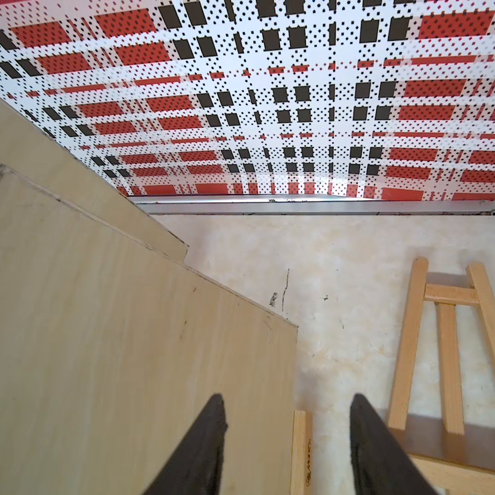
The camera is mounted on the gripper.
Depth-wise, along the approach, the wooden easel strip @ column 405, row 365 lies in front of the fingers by 19.4 centimetres.
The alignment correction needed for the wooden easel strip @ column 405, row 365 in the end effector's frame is 14.9 centimetres right and 18.6 centimetres down.
